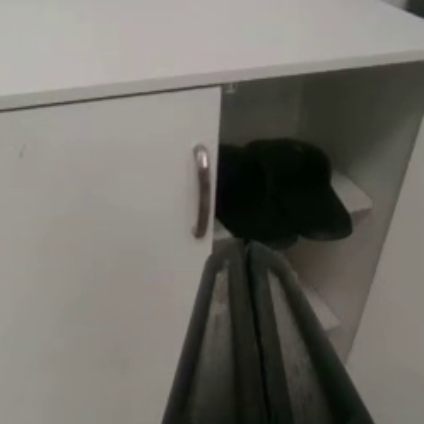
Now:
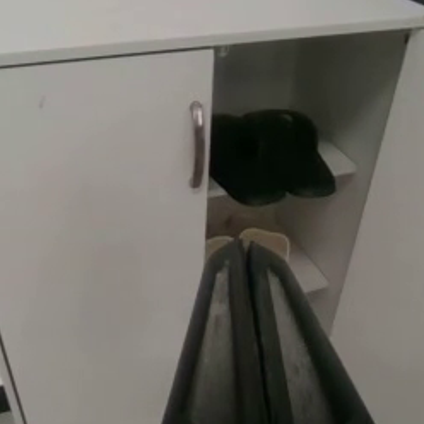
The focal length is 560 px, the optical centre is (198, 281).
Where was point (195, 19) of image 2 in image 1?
[200, 50]
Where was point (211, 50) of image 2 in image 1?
[217, 88]
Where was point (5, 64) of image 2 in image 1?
out of view
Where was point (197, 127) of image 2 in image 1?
[202, 170]
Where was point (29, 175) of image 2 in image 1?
[10, 231]
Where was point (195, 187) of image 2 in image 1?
[199, 236]
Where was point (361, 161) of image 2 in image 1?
[379, 196]
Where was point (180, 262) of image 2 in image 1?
[182, 315]
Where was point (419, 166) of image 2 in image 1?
out of view
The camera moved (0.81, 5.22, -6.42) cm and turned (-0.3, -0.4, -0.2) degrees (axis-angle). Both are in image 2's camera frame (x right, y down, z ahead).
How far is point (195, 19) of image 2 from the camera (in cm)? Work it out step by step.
Match in image 1: (200, 50)
Lens distortion: small
Corrected for the turn = (200, 50) rotated by (0.3, 0.4, 0.2) degrees = (205, 47)
Shift in y = 47 − 19 = 28 px
Pixels from centre = 47 − 281 = -234 px
Depth = (focal length × move down − pixels from centre × move ahead) ÷ shift = (560 × 5.22 − (-234) × (-6.42)) ÷ 28 = (2923.2 − 1502.28) ÷ 28 = 1420.92 ÷ 28 = 50.7 cm
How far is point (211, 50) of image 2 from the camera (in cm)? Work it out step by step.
Match in image 1: (217, 88)
Lens distortion: small
Corrected for the turn = (217, 88) rotated by (0.3, 0.4, 0.2) degrees = (222, 85)
Shift in y = 85 − 50 = 35 px
Pixels from centre = 85 − 281 = -196 px
Depth = (focal length × move down − pixels from centre × move ahead) ÷ shift = (560 × 5.22 − (-196) × (-6.42)) ÷ 35 = (2923.2 − 1258.32) ÷ 35 = 1664.88 ÷ 35 = 47.6 cm
